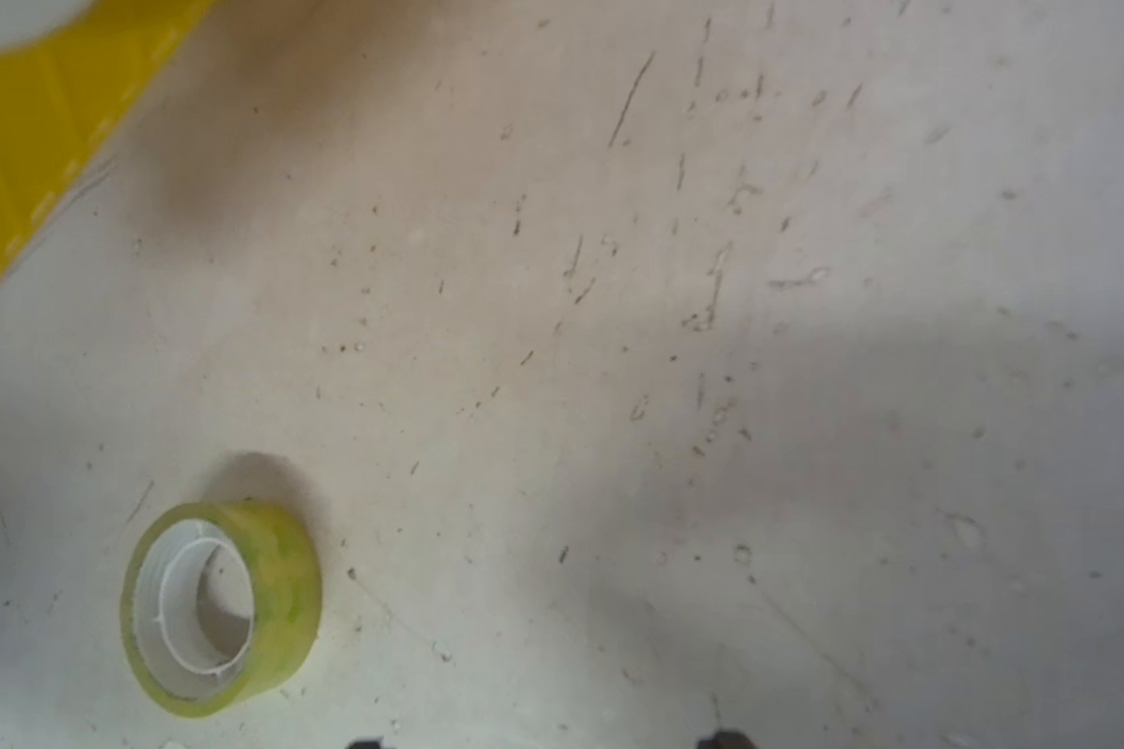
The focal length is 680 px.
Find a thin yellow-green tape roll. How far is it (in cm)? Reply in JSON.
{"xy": [221, 583], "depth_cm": 16.6}
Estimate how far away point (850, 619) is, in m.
0.117
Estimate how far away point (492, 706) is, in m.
0.139
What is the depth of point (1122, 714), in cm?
10.3
